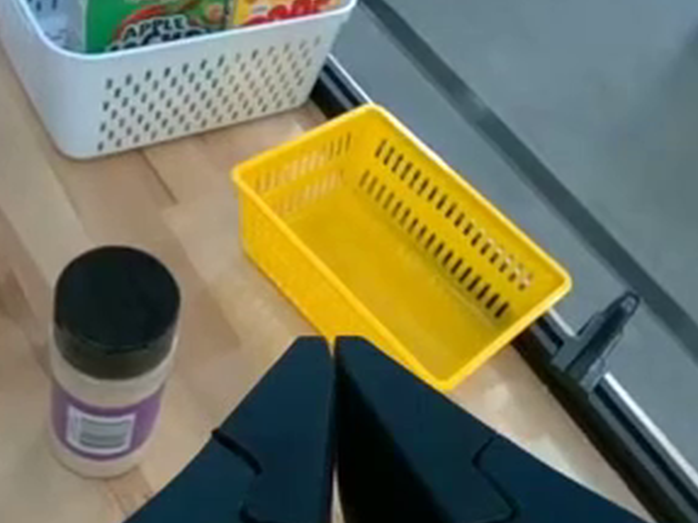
Give me the difference in range between the point at (317, 237) and the point at (156, 468), the first being farther. Measure in cm.
The gap is 10.7 cm.

Is the point at (606, 195) nearer than 80 cm to the camera or not?
No

Camera distance of the point at (110, 188) (cm)?
Its depth is about 43.8 cm.

The point at (499, 453) vs the point at (623, 117): is the first one nearer the camera?
Yes

